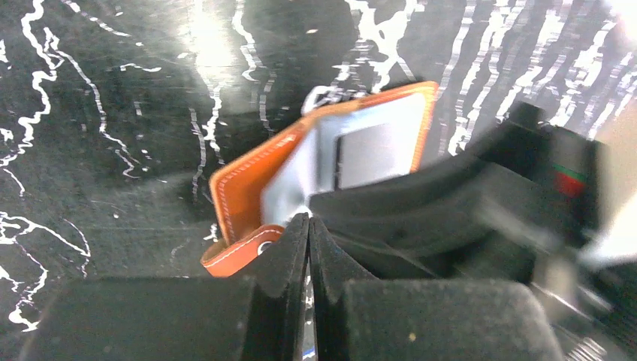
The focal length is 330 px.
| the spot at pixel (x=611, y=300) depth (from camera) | 3.8 inches. |
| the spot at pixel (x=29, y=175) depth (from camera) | 5.0 inches. |
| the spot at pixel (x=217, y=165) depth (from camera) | 6.6 inches. |
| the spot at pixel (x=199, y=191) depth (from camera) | 6.8 inches. |
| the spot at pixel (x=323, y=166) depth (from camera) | 7.7 inches. |
